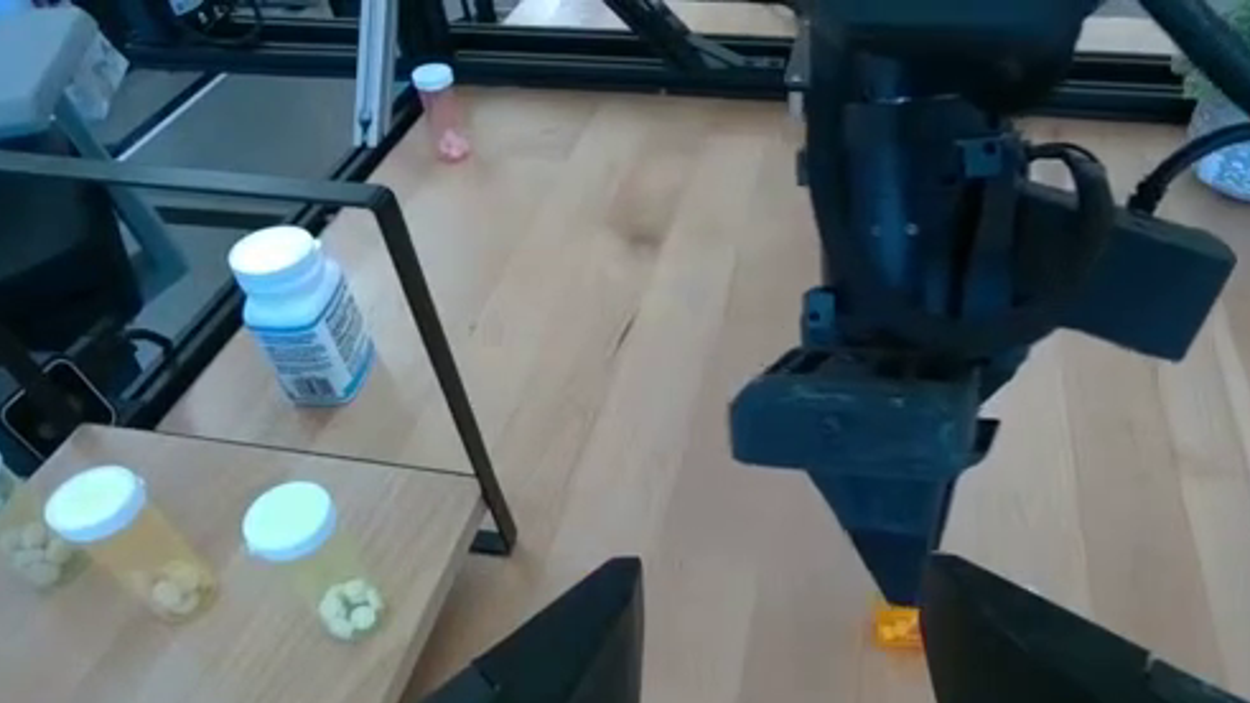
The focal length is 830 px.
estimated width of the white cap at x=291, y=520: 2.8 centimeters
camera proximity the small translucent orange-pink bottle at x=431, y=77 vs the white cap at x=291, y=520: the white cap
